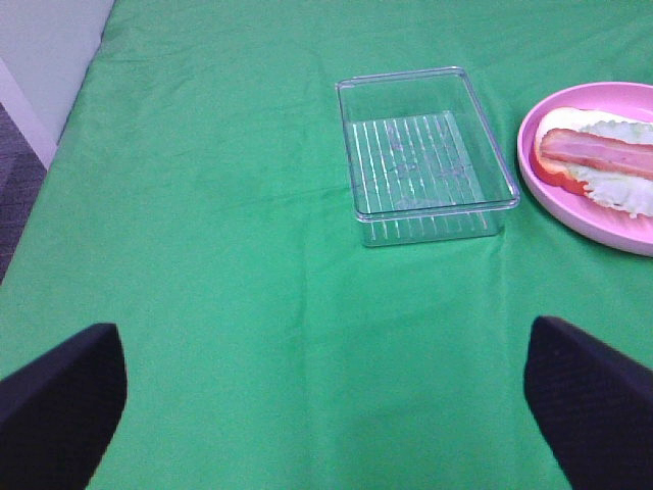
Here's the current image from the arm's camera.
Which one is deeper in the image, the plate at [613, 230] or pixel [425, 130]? pixel [425, 130]
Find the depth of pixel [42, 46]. roughly 0.548 m
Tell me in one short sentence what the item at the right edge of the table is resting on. The open sandwich is resting on a pink plate.
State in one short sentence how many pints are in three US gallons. Three US gallons is 24 US pints.
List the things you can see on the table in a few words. Clear plastic container, pink plate, open sandwich with a bacon-like strip
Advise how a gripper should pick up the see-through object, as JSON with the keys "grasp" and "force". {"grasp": "pinch one side wall at the rim", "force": "gentle"}
